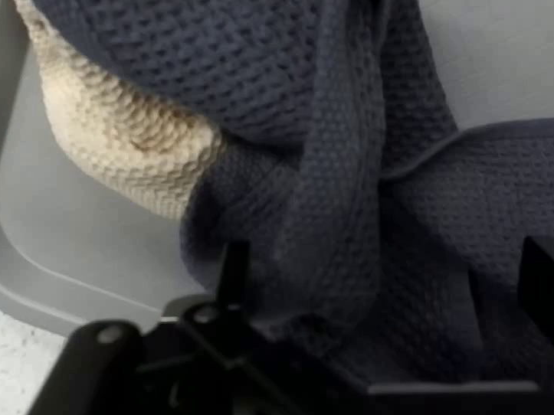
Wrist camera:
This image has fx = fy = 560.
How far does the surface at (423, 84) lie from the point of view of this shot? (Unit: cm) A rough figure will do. 20 cm
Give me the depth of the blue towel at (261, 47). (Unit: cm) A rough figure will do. 14 cm
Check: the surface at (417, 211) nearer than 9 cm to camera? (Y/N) N
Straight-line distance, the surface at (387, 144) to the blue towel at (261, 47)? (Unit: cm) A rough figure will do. 8 cm
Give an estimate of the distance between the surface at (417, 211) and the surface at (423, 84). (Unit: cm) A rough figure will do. 5 cm
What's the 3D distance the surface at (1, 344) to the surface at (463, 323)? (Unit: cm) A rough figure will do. 22 cm
